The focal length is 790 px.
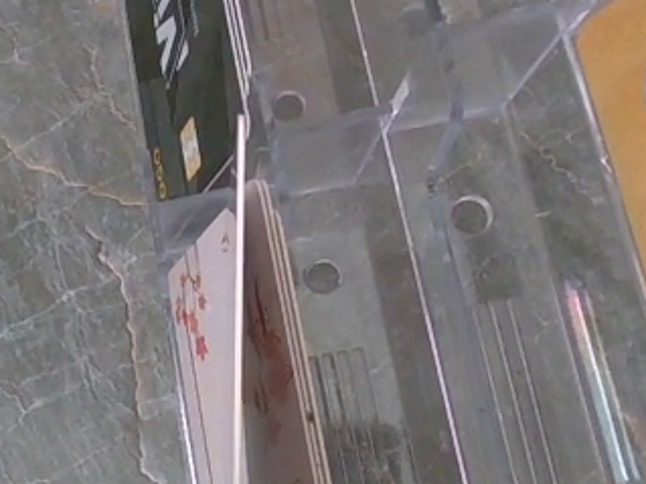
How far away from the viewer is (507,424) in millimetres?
170

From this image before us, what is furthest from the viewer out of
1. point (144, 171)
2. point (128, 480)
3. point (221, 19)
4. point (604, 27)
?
point (144, 171)

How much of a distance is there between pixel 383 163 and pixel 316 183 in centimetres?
1.6

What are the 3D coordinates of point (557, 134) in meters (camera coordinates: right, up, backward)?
(0.053, 0.024, -0.189)

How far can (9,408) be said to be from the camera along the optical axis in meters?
0.170

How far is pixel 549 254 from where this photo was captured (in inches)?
7.13

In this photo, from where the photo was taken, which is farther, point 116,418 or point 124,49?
point 124,49

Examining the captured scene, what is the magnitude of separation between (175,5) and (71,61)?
0.046m

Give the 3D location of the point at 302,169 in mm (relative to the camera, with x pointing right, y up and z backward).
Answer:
(-5, 16, -184)

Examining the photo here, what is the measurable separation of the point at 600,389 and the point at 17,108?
0.150 m

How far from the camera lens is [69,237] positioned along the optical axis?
0.182 m

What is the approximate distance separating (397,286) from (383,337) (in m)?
0.012

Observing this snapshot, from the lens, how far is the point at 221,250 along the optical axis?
0.143m

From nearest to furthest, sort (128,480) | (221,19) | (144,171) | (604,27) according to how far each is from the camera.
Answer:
(604,27)
(221,19)
(128,480)
(144,171)

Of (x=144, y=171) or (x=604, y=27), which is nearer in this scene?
(x=604, y=27)

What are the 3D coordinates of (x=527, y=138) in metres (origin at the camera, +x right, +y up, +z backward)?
(0.046, 0.023, -0.189)

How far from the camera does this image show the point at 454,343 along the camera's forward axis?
0.175 meters

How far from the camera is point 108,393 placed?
0.562 feet

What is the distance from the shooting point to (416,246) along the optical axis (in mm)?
181

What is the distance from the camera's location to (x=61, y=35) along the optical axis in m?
0.198

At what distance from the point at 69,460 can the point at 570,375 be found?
0.361 feet

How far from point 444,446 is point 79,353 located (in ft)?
0.272
